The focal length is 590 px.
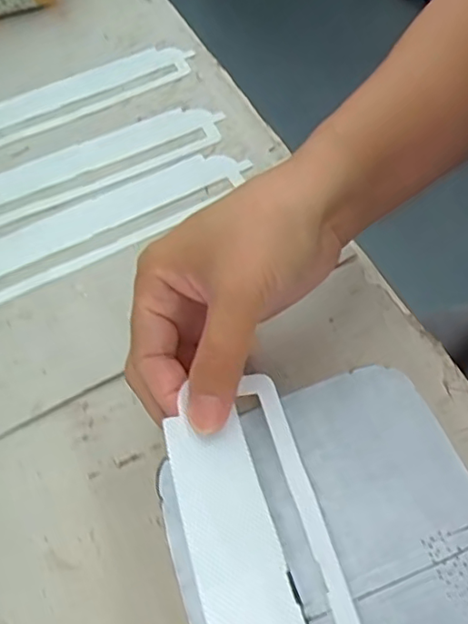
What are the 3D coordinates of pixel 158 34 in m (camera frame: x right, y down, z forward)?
(-0.058, -0.221, 0.489)

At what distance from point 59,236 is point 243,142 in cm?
13.4

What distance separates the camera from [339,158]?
25.0 centimetres

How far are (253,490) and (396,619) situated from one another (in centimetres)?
7.9

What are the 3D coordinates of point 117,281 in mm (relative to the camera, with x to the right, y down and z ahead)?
(-65, -17, 346)

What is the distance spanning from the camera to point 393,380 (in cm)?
28.4

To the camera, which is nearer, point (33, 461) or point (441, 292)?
point (33, 461)

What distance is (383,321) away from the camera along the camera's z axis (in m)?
0.306

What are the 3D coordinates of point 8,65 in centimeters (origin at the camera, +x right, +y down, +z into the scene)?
(-18.7, -20.6, 52.4)

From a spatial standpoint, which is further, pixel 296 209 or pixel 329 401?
pixel 329 401

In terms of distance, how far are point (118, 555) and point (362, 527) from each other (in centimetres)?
10.8

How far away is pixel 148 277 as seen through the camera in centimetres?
24.7

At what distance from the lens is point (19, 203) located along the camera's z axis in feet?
1.304

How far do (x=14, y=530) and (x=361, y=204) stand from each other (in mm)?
218

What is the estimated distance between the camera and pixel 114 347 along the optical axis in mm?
321

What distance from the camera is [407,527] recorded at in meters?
0.245

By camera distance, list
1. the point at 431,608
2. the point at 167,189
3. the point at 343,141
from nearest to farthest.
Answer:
the point at 431,608, the point at 343,141, the point at 167,189

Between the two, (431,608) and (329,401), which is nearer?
(431,608)

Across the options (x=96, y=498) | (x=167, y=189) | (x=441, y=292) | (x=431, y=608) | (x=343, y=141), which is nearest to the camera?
(x=431, y=608)

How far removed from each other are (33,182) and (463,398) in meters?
0.304

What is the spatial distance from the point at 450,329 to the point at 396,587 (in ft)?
0.962

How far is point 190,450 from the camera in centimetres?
22.7

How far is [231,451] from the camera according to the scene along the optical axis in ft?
0.749
